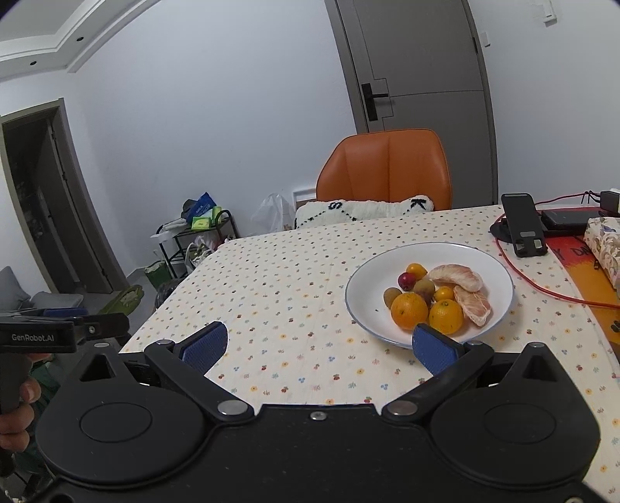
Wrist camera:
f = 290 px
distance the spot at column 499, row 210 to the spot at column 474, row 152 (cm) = 133
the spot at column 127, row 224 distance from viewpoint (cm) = 236
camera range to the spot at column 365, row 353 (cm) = 31
